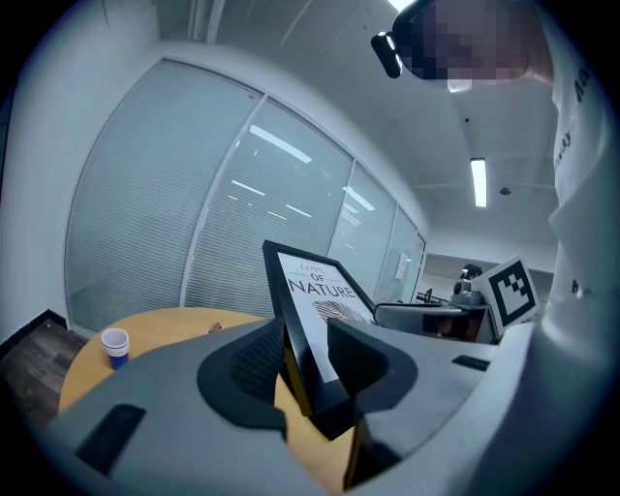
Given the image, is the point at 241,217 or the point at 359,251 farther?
the point at 359,251

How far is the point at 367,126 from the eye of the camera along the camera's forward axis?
1.61m

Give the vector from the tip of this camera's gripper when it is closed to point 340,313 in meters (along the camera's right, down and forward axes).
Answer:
(0.024, 0.016, 0.036)

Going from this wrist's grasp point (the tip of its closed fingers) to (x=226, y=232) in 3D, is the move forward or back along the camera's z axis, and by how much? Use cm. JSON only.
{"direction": "forward", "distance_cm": 82.4}

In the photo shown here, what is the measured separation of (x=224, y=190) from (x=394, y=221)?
7.584 ft

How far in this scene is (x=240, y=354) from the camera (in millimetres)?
64

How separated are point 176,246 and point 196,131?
2.645 feet

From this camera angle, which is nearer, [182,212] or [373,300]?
[182,212]

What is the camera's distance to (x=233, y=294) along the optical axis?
1004 mm

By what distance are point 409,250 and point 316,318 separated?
3174 mm

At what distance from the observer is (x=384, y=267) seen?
6.835ft

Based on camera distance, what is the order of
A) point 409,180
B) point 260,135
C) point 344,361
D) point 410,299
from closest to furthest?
point 344,361, point 260,135, point 409,180, point 410,299

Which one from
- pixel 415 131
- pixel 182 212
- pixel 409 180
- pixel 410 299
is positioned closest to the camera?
pixel 182 212

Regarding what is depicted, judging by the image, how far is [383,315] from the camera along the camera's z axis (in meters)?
0.16

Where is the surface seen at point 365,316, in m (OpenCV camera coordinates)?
(0.068, 0.083, 0.162)

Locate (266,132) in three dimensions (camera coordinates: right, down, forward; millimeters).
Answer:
(-345, -937, 969)

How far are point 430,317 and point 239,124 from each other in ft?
4.61

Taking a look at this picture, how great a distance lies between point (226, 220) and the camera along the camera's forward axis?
92.4cm

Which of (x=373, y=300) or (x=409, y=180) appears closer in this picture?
(x=373, y=300)

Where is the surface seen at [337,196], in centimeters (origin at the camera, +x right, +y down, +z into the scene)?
(28.2, -53.4, 142.7)

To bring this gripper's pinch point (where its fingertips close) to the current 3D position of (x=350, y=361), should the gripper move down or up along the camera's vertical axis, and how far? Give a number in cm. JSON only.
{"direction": "down", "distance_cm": 1.9}

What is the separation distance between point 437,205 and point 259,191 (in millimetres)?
4363

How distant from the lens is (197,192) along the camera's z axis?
787 mm

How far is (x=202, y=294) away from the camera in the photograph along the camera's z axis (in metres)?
0.88

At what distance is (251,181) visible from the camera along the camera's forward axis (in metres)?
0.98

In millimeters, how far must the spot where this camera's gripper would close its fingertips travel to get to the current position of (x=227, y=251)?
1031

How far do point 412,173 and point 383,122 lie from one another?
46.97 inches
